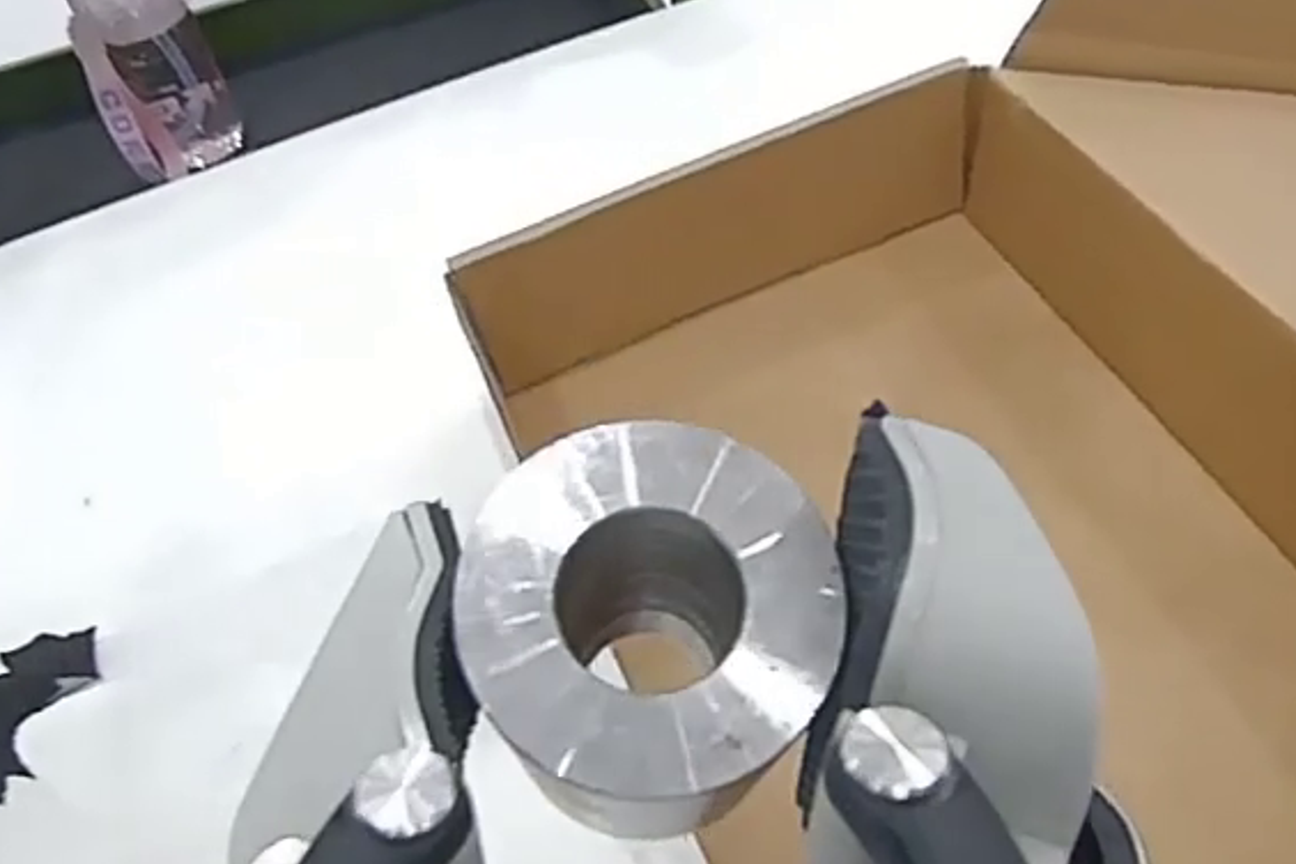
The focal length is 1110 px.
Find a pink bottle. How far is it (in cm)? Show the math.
Position in the image: (157, 79)
Endpoints: (74, 50), (187, 5)
Size in pixels = √((187 − 74)² + (50 − 5)²) = 122 px
Physical size ≈ 9.0 cm
Distance = focal length × physical size ÷ size in pixels = 1110 × 9.0 ÷ 122 = 81.9 cm
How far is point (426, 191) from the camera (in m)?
0.52
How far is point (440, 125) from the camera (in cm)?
54.9
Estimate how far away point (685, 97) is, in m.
0.53
